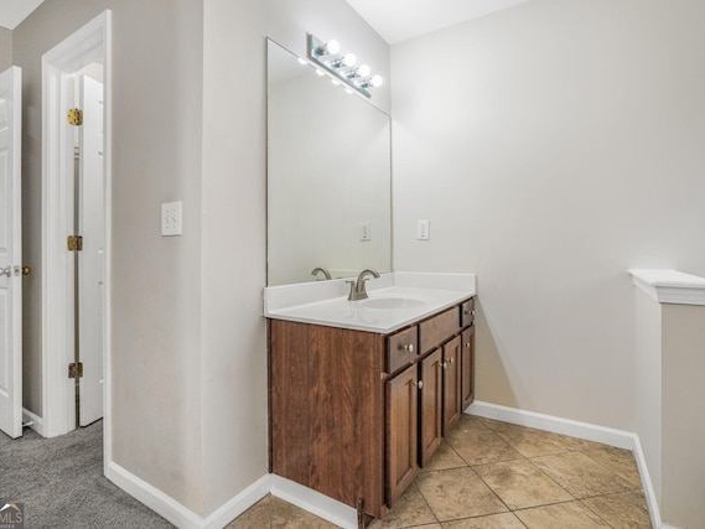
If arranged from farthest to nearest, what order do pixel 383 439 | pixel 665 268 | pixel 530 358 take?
pixel 530 358
pixel 665 268
pixel 383 439

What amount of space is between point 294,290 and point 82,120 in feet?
5.36

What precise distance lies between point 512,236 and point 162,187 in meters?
1.88

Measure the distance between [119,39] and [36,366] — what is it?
1851 millimetres

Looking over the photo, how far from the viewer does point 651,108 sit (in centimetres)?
192

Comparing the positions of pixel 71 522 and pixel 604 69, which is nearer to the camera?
pixel 71 522

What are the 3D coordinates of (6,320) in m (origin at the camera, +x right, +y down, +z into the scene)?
(-1.95, 0.31, 2.07)

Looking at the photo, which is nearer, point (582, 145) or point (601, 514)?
point (601, 514)

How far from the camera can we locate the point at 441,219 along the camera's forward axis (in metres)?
2.47

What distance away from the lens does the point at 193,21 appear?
53.2 inches

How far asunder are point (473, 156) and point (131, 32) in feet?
6.18

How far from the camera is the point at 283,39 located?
1.72 meters

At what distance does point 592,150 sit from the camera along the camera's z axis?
6.72ft

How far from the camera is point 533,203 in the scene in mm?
2203

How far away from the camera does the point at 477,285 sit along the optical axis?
93.7 inches

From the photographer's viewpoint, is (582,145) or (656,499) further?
(582,145)

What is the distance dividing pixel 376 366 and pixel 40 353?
202 cm

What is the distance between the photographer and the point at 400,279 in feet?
8.56

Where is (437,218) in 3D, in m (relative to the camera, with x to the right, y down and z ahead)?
(0.56, -0.30, 2.49)

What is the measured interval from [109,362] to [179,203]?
0.83 meters

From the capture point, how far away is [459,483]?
5.53 feet

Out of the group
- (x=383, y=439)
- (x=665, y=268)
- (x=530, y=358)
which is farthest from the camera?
(x=530, y=358)

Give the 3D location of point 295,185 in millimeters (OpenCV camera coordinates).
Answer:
(-279, -386, 1832)
